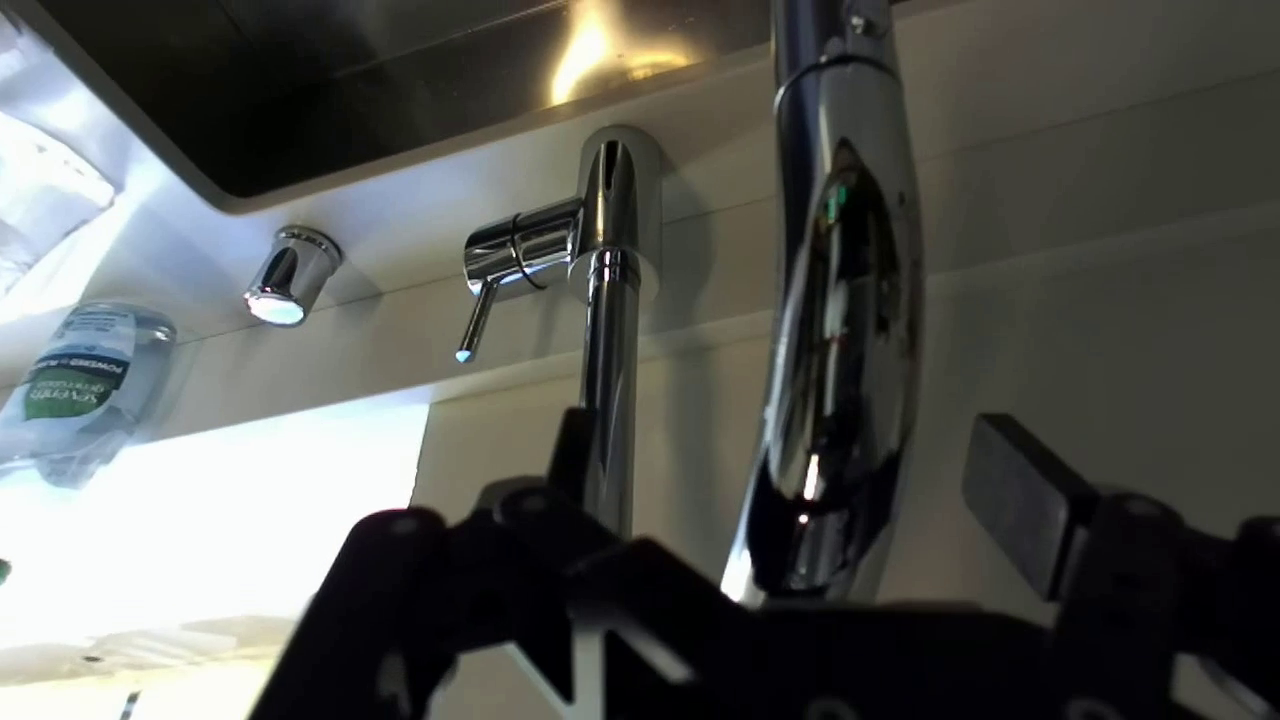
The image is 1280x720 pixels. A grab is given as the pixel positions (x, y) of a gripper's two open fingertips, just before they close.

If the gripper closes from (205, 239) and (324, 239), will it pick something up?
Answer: No

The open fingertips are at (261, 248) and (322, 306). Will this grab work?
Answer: Yes

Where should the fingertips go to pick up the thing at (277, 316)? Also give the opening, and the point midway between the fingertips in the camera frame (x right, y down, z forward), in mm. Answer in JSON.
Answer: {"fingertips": [[241, 259], [336, 294]], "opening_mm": 64, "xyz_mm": [-251, -61, 518]}

